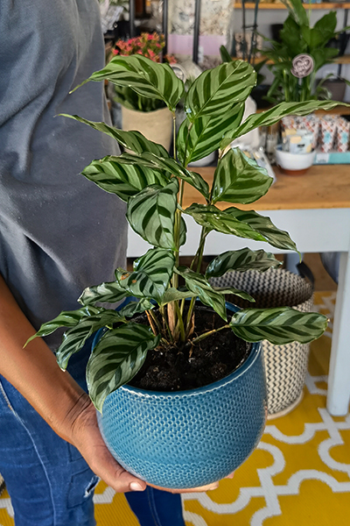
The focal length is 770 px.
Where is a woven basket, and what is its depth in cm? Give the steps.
Location: (277, 356)
Edge pixels: (265, 272), (291, 408)
Span in pixels = √((291 - 265)² + (408 - 272)²) = 138 px
Real span ≈ 34.9 cm
Depth = focal length · real span / span in pixels = 770 · 34.9 / 138 = 194.7 cm
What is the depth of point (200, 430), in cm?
107.9
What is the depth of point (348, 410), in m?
2.033
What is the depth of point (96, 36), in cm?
128.3
